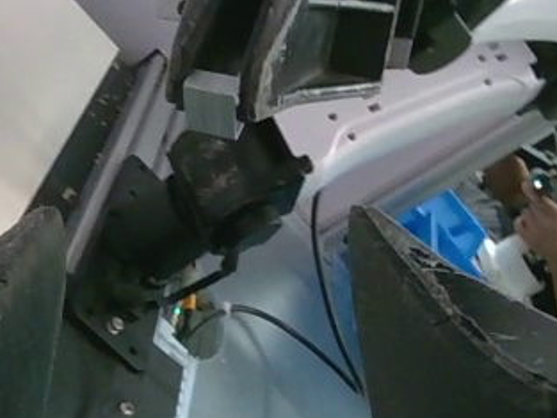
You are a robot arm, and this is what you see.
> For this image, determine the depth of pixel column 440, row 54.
350 mm
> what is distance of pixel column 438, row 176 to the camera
771 mm
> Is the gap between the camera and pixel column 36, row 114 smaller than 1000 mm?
Yes
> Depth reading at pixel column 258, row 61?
152 mm
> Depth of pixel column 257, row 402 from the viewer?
611 mm
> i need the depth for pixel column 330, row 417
699 mm
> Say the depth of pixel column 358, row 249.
135 mm
